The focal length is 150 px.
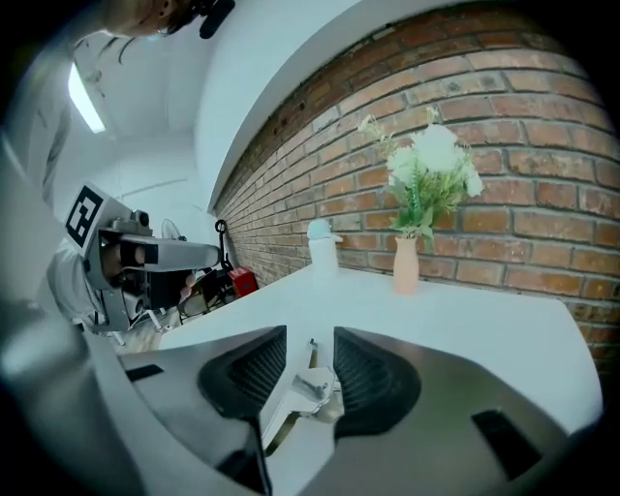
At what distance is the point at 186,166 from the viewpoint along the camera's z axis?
1.825 metres

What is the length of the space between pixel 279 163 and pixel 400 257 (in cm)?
61.3

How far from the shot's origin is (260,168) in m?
0.726

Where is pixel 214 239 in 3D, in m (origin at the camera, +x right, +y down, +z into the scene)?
(-1.590, -0.188, 2.181)

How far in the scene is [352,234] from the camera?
44.3 cm

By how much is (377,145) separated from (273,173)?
1.656ft

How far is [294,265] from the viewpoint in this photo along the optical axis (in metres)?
0.768

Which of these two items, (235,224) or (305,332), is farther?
(235,224)

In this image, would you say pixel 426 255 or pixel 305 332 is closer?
pixel 305 332

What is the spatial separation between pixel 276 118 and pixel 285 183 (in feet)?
1.009

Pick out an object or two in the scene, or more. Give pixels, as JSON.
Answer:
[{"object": "metal clip", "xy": [312, 388]}, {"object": "strip light", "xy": [86, 97]}]

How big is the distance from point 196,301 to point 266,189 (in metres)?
1.109

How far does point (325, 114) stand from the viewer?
360 millimetres

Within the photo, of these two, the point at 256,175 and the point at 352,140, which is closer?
the point at 352,140

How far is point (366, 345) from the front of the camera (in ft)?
0.249

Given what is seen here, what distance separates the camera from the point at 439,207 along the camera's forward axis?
17.3 centimetres

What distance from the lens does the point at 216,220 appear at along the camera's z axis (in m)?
2.189

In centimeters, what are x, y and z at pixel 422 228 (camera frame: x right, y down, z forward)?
(19.3, -3.9, 21.3)
